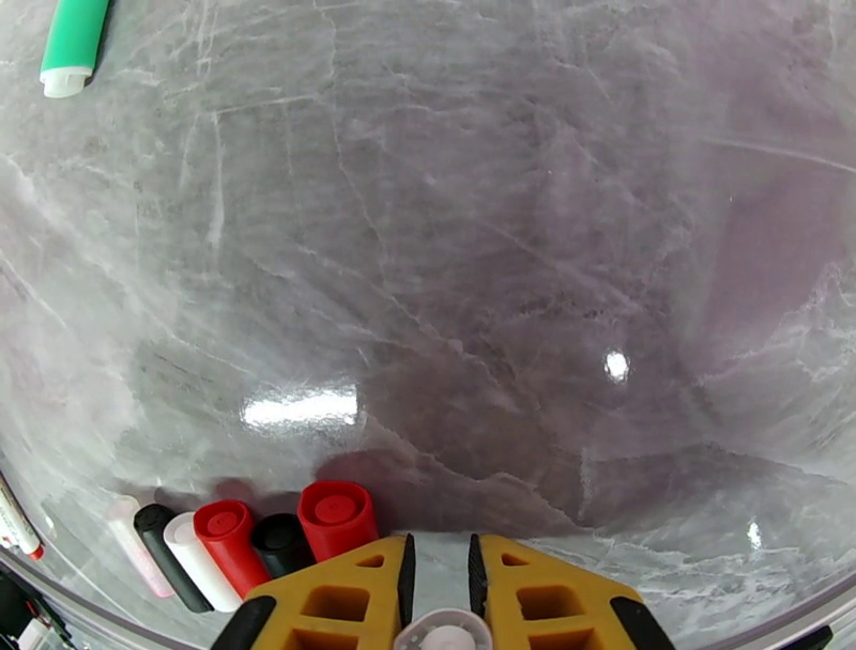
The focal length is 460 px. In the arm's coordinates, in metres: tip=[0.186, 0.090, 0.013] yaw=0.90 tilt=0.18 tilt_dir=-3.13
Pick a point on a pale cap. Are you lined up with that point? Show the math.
Pale cap: at (444, 636)
Where the gripper would land: (455, 525)
Gap right in the image ≈ 0.001 m
Gap up in the image ≈ 0.013 m (measured in the arm's xy plane; from this camera angle, the point appears below the landing spot)
Image right, in the arm's axes = (cos(yaw), sin(yaw)) = (cos(0.90), sin(0.90)) = (0.622, 0.783)
Image up, in the arm's axes = (-sin(yaw), cos(yaw)) = (-0.783, 0.622)
Move = gap right * image right + gap up * image up = 0.001 * (0.622, 0.783) + 0.013 * (-0.783, 0.622) = (-0.010, 0.009) m
New position = tip + move = (0.186, 0.090) + (-0.010, 0.009) = (0.176, 0.099) m
Distance to move = sqrt((-0.010)^2 + 0.009^2) = 0.013 m
Lined up (within 0.02 m)? 0.013 < 0.02, so yes
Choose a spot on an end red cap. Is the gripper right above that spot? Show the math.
End red cap: at (337, 519)
Where the gripper would land: (455, 525)
Gap right in the image ≈ -0.023 m
Gap up in the image ≈ 0.010 m
Image right, in the arm's axes = (cos(yaw), sin(yaw)) = (cos(0.90), sin(0.90)) = (0.622, 0.783)
Image up, in the arm's axes = (-sin(yaw), cos(yaw)) = (-0.783, 0.622)
Move = gap right * image right + gap up * image up = -0.023 * (0.622, 0.783) + 0.010 * (-0.783, 0.622) = (-0.022, -0.012) m
New position = tip + move = (0.186, 0.090) + (-0.022, -0.012) = (0.164, 0.078) m
Distance to move = sqrt((-0.022)^2 + (-0.012)^2) = 0.025 m
Lined up (within 0.02 m)? 0.025 >= 0.02, so no
